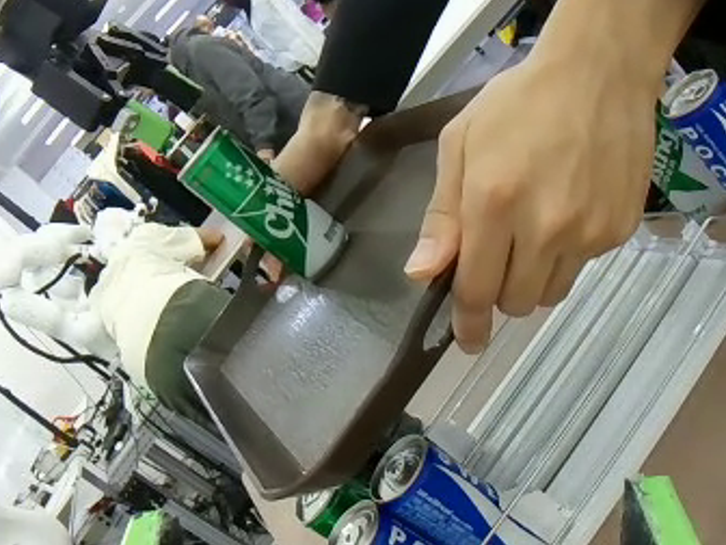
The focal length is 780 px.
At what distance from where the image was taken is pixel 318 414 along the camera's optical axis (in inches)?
19.70

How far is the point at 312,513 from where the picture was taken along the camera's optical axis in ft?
1.796

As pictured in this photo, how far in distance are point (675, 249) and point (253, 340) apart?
0.372 meters

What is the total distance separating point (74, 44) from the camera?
1.745 ft

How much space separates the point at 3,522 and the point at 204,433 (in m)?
1.899

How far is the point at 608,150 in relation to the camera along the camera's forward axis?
13.53 inches

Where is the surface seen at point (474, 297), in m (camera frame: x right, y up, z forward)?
(0.052, -0.012, 0.364)

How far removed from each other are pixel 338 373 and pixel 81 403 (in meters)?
3.353

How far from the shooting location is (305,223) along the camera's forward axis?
60.3 centimetres

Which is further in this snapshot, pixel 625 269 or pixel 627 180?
pixel 625 269

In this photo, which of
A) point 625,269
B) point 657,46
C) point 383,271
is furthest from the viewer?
point 625,269

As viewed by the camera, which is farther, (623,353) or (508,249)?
(623,353)

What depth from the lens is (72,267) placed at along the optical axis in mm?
2830

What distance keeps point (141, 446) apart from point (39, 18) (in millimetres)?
2351

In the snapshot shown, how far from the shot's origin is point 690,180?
61.6cm

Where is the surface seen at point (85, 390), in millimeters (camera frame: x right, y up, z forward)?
(-1345, -553, 3599)

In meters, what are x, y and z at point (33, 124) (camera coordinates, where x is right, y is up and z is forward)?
(-2.067, 0.928, 4.566)

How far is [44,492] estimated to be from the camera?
2715 mm

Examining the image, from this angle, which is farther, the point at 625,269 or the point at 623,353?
the point at 625,269

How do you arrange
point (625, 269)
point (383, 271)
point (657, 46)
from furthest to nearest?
point (625, 269) > point (383, 271) > point (657, 46)

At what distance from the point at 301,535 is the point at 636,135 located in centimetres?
65.0

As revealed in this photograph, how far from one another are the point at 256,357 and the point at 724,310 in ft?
1.238

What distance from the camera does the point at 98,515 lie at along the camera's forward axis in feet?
10.942
